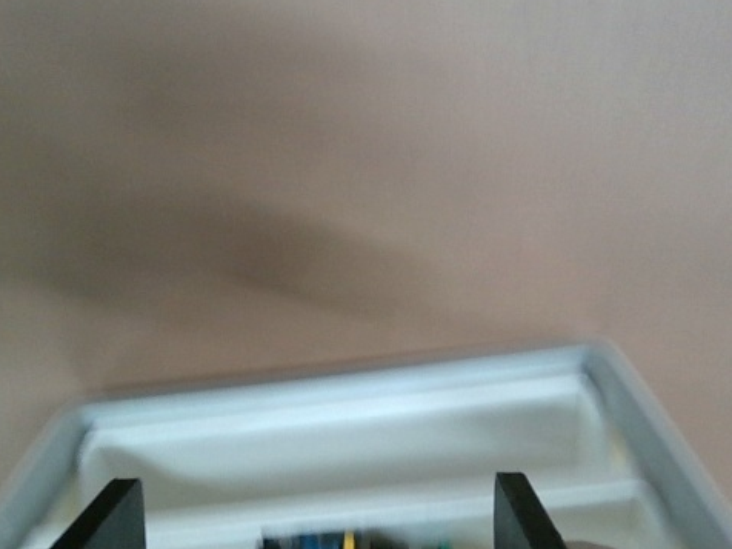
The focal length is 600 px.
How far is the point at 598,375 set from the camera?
285mm

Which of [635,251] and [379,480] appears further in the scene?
[379,480]

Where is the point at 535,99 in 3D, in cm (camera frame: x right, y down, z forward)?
(7.1, -7.4, 24.9)

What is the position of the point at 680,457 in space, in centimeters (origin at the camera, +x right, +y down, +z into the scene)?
(12.4, 7.2, 23.6)

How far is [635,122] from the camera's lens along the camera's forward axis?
0.25m

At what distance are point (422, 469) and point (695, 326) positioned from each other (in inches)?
6.11

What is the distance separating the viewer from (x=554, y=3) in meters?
0.23

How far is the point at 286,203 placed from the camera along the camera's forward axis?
0.27 m

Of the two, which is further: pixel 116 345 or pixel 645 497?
pixel 116 345

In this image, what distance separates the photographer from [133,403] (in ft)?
1.03

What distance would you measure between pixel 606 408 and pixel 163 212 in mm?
222

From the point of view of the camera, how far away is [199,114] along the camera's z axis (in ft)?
0.83

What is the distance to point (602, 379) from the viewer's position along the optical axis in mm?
284

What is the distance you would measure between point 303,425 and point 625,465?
14.8 centimetres

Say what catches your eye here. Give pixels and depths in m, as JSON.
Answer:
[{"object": "pulled-out drawer", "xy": [323, 417], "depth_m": 0.299}]

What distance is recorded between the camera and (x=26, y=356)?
311mm

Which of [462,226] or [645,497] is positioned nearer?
[645,497]

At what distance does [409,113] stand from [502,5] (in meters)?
0.06
